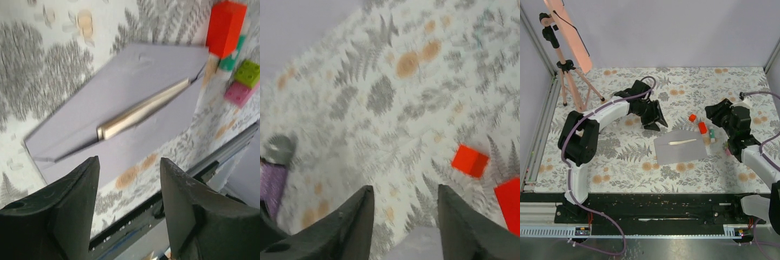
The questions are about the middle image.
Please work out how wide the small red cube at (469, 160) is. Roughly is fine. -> 3 cm
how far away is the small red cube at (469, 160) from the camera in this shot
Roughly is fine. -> 29 cm
